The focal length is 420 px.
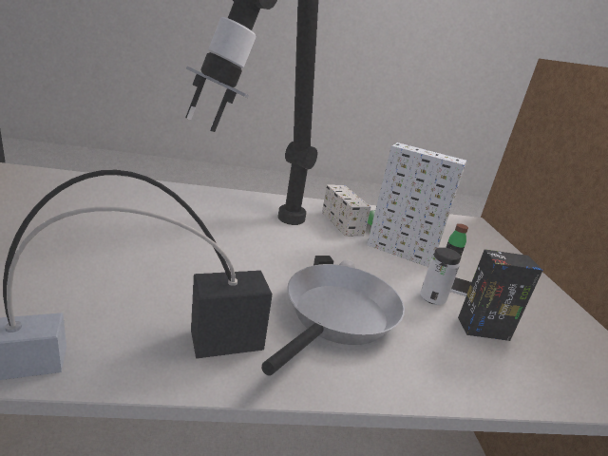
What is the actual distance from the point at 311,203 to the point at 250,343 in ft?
2.43

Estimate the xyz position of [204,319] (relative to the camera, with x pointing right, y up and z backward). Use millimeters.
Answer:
(-156, -144, -661)

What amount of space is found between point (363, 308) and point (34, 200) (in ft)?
2.94

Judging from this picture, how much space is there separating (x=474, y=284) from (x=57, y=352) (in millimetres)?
757

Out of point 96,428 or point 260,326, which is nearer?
point 260,326

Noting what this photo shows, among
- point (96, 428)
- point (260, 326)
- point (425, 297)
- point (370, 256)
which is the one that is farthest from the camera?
point (96, 428)

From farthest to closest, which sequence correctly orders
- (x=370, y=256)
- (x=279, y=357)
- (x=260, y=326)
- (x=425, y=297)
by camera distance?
(x=370, y=256), (x=425, y=297), (x=260, y=326), (x=279, y=357)

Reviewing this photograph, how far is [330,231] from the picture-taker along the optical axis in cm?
122.2

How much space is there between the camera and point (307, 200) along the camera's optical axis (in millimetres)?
1411

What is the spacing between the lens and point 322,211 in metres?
1.34

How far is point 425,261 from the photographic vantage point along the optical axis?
3.650ft

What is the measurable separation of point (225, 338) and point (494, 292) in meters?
0.52

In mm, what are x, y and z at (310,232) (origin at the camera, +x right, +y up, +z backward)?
(18, -12, -1195)

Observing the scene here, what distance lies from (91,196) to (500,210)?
4.227 ft

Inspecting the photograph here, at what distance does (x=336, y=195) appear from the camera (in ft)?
4.08

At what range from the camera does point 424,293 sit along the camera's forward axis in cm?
95.7

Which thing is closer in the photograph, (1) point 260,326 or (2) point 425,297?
(1) point 260,326

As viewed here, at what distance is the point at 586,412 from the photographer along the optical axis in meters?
0.72

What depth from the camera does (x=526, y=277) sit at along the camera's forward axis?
0.81m

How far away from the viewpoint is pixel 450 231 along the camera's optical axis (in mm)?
1365

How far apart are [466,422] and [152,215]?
578mm

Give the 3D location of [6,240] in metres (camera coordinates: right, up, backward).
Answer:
(-0.651, -0.028, -0.918)

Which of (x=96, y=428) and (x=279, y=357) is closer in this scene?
(x=279, y=357)
